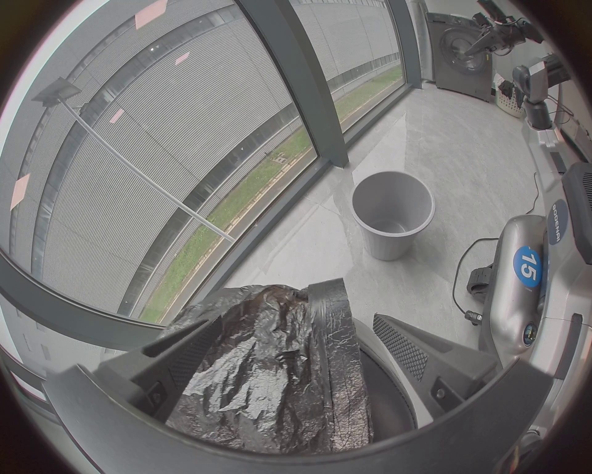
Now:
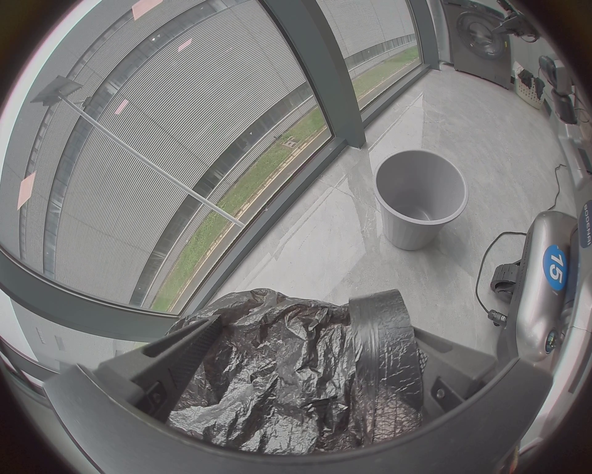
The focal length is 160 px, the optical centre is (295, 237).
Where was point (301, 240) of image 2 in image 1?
[287, 254]
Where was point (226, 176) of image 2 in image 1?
[216, 190]
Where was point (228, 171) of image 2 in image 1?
[218, 185]
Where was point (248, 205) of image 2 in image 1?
[237, 219]
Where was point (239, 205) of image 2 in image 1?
[228, 219]
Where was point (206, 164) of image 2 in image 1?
[197, 177]
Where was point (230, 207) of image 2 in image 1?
[220, 221]
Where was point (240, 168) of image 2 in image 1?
[230, 184]
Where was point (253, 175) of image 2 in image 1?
[242, 191]
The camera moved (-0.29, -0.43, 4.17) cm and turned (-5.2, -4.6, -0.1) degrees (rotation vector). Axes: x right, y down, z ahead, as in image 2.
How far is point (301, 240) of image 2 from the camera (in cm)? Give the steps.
Same point in image 1: (287, 254)
Lens distortion: small
With the camera's turn undone = (287, 254) rotated by (5.2, 4.6, 0.1) degrees = (300, 239)
Shift in x = 300 - 301 = -1 px, too small to triangulate
Depth: about 67.2 cm
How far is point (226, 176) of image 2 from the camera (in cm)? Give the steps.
Same point in image 1: (216, 190)
Lens distortion: too large to triangulate
Depth: about 59.4 cm
